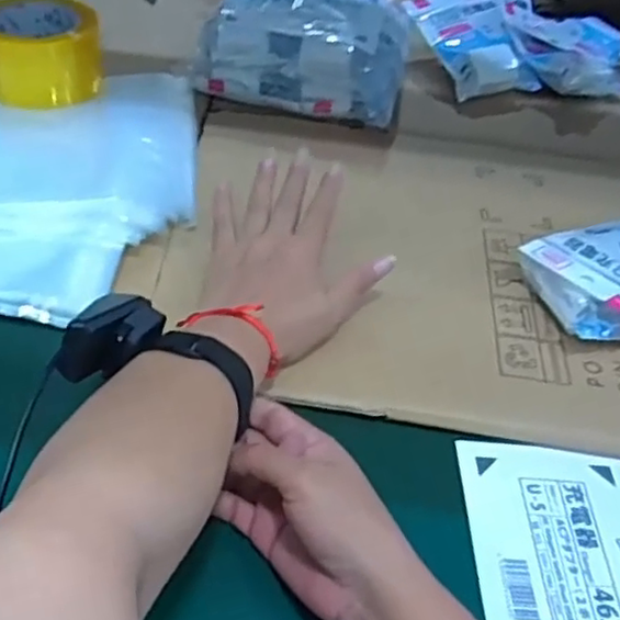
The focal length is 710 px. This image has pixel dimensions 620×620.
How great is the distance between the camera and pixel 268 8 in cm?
68.0

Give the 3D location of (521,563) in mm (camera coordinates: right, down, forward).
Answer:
(119, 145, 413)

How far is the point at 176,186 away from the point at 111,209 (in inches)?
2.33

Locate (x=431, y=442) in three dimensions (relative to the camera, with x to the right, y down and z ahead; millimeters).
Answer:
(76, 85, 459)

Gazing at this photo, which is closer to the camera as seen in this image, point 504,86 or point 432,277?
point 432,277

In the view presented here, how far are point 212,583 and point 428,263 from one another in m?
0.29

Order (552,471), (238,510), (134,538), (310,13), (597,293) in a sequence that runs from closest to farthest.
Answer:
(134,538) → (238,510) → (552,471) → (597,293) → (310,13)

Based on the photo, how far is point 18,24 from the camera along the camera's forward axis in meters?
0.64

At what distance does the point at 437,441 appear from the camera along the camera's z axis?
1.510 feet

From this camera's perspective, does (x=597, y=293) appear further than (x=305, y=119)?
No

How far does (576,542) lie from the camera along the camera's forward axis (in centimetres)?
43.0

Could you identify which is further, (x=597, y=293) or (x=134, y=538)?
(x=597, y=293)

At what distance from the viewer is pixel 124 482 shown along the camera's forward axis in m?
0.23

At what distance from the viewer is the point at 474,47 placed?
0.73m

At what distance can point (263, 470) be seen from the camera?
13.82 inches

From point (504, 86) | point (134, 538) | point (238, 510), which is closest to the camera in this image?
point (134, 538)

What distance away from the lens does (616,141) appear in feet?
2.30

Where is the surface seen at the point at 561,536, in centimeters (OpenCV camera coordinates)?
(14.6, 13.4, 43.2)

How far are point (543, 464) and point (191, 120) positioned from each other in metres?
0.40

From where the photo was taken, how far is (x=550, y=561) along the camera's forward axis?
0.42 m

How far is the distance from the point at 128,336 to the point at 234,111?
14.91 inches

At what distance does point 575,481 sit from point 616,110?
1.430ft

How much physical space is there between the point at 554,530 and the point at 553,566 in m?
0.02
